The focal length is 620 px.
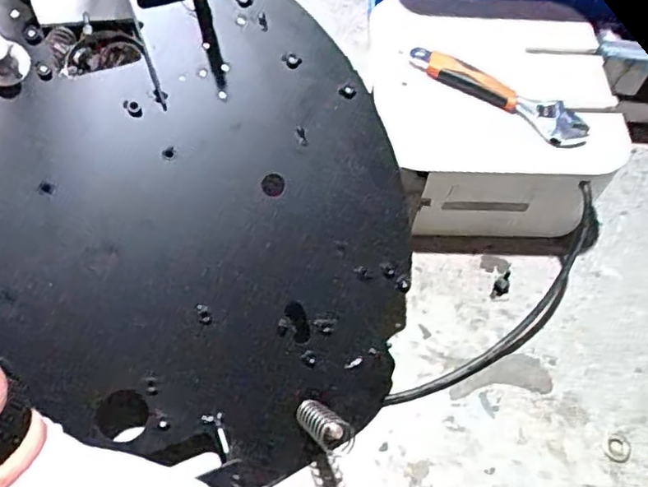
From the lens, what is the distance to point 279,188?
1.768ft

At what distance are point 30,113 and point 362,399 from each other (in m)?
0.362

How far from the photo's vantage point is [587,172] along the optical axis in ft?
1.920

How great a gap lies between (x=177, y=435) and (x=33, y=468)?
0.172 m

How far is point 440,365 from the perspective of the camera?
0.579m

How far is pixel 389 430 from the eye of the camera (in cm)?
54.2

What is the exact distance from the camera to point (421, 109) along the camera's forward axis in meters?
0.645

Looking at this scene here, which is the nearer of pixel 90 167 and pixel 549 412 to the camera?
pixel 90 167

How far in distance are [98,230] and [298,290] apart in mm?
173

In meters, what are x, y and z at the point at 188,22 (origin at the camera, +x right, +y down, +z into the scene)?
(-0.116, -0.190, 0.532)

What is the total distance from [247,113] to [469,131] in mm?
234

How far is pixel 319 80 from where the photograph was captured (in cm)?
55.5

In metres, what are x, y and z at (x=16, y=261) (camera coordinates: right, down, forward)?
(-0.241, 0.014, 0.487)

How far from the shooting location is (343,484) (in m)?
0.516

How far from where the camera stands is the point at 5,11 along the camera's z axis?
49.7cm

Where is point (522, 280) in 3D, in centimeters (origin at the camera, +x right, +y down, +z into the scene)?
(20.4, 3.8, 63.6)

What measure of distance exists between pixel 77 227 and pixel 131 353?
0.362ft

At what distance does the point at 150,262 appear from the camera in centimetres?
51.1

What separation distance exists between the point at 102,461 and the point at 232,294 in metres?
0.191

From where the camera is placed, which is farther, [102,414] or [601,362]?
[601,362]

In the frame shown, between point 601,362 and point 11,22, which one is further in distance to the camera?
point 601,362
